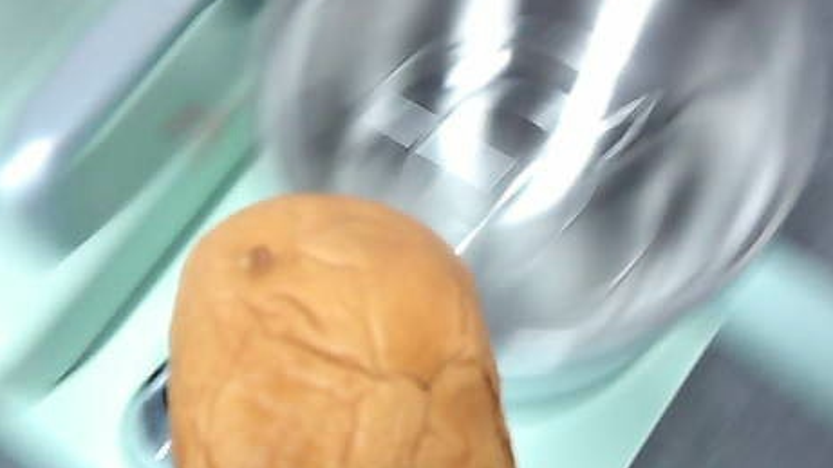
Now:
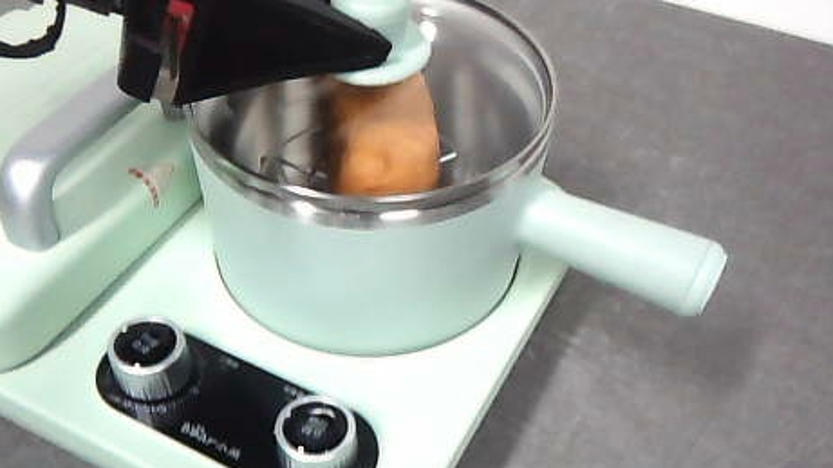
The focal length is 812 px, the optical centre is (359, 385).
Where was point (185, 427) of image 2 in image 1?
out of view
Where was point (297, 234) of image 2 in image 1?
hidden
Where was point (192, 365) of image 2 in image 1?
hidden
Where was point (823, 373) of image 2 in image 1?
out of view
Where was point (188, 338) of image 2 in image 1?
hidden
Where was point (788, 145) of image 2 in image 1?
out of view
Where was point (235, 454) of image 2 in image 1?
out of view
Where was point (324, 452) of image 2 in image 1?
out of view
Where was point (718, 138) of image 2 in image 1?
out of view
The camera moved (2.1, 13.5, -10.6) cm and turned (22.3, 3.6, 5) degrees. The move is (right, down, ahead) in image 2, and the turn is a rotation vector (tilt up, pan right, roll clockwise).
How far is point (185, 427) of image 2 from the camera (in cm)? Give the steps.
In image 1: out of view, so can't triangulate
Depth ≈ 34.8 cm
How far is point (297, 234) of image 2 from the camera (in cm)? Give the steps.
In image 1: hidden, so can't triangulate
Depth ≈ 32.1 cm
